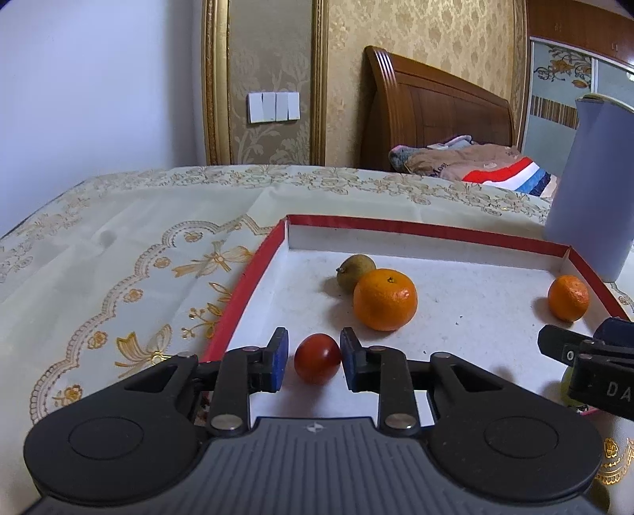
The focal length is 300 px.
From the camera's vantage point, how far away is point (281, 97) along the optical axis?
2.643 ft

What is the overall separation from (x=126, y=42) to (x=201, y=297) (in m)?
0.81

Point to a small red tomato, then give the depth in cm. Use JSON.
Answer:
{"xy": [317, 359], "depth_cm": 14.0}

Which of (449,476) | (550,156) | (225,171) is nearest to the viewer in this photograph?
(449,476)

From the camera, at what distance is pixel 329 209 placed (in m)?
0.37

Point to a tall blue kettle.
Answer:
(591, 190)

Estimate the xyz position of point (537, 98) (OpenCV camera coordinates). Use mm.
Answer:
(2633, -1943, 2325)

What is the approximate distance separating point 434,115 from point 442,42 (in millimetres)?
519

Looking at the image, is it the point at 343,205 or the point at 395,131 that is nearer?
the point at 343,205

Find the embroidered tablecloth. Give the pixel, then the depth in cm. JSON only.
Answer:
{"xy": [119, 254], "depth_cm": 27.3}

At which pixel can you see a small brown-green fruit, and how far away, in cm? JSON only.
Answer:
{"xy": [355, 267], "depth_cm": 21.9}

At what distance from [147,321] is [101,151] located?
707mm

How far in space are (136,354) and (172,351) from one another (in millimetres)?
31

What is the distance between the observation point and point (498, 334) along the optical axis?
192mm

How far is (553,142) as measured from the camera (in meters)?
2.38

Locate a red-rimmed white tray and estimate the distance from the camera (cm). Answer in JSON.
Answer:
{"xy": [246, 293], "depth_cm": 18.9}

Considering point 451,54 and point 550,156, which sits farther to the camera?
point 550,156

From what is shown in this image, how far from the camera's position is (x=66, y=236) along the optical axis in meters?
0.31

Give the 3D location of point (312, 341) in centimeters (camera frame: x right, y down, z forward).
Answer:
(-0.1, 3.9, 14.6)

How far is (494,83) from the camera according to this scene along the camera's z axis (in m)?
1.71

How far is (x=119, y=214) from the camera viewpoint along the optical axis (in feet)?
1.18

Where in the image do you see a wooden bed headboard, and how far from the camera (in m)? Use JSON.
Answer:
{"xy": [432, 119], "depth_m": 1.206}

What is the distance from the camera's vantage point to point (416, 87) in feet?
3.60
